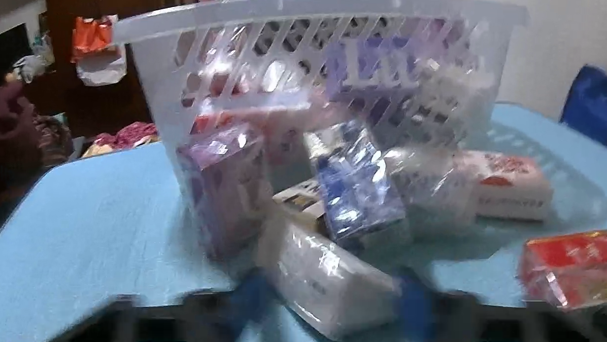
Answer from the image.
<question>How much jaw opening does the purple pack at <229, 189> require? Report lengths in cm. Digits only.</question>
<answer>4.2</answer>
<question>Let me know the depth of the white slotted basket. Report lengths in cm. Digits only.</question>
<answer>18.8</answer>
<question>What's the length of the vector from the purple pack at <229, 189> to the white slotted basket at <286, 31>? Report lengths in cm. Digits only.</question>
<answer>9.2</answer>
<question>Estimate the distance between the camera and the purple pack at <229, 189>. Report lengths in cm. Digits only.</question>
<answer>17.6</answer>
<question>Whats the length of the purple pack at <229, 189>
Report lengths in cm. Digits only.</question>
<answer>6.1</answer>
